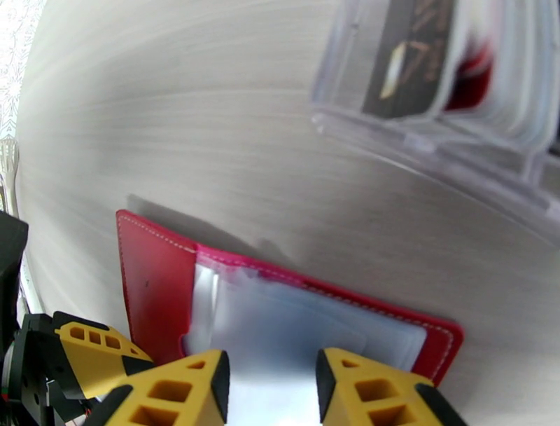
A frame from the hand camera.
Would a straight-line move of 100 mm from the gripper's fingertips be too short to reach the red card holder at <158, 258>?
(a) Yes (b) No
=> b
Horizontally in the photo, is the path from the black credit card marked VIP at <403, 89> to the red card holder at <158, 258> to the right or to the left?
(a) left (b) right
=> a
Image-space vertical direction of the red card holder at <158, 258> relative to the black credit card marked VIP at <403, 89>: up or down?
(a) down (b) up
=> a
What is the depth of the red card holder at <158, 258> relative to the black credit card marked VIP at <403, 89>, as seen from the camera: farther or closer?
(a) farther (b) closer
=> a
